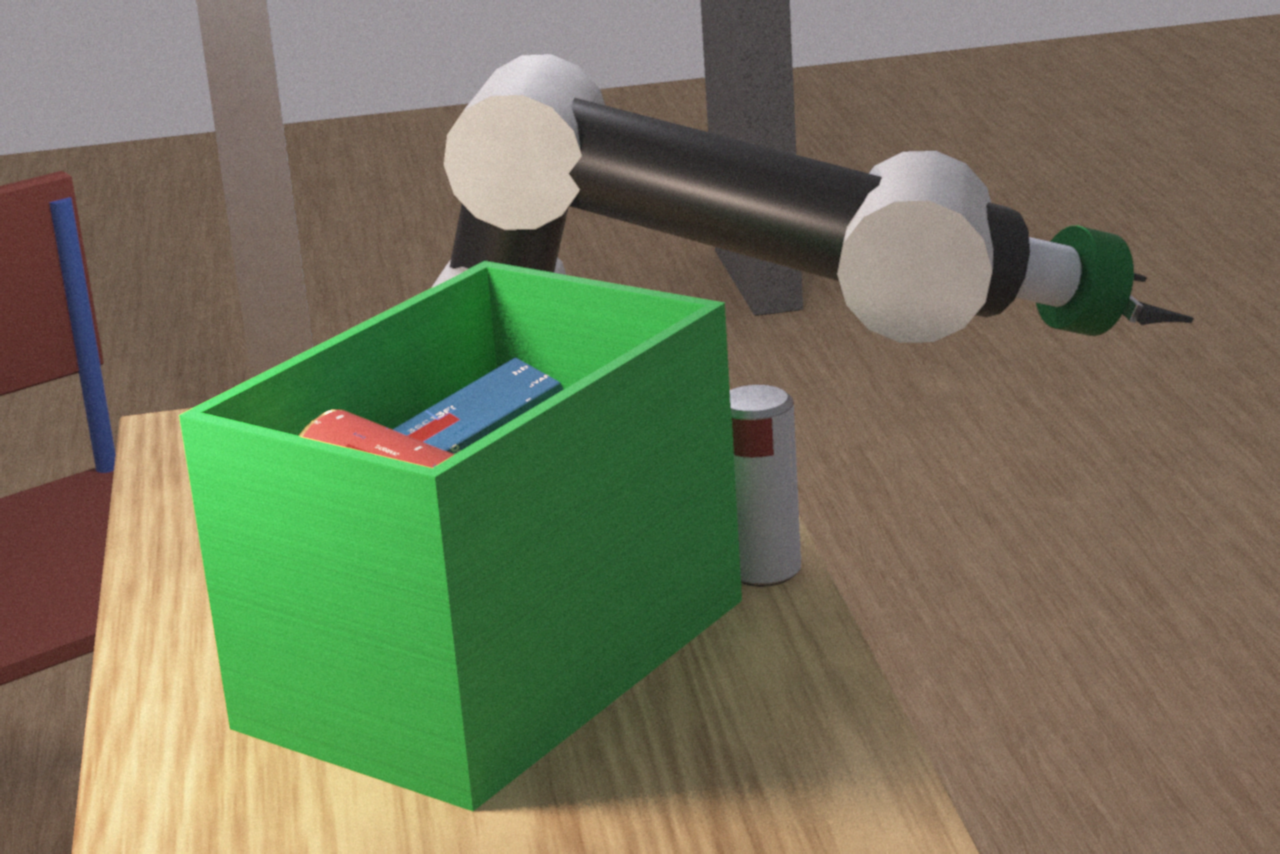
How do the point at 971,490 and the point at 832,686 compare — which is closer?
the point at 832,686

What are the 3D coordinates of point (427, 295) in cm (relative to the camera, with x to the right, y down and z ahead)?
(-14.4, -8.9, 156.9)

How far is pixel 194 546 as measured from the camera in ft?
5.722

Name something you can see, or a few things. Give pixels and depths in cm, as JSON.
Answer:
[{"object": "can", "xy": [766, 484], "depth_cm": 158.6}]

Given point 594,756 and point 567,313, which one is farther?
point 567,313

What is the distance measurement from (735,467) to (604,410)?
18.9 cm

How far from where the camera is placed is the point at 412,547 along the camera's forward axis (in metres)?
1.327

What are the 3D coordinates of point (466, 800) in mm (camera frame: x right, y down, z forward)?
(-103, 222, 1382)

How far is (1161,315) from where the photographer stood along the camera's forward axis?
1.747 metres

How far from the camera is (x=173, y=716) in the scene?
151.2 centimetres

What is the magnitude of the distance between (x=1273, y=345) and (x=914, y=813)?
311.7 centimetres

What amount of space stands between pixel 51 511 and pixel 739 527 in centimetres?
148.4

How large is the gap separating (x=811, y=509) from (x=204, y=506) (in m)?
2.415

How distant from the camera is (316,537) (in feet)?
4.502

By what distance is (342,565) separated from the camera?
4.488 ft

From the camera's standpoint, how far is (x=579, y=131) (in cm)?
177.3

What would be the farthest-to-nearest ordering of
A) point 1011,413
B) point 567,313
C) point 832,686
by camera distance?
1. point 1011,413
2. point 567,313
3. point 832,686

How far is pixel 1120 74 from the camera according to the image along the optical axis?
6020mm
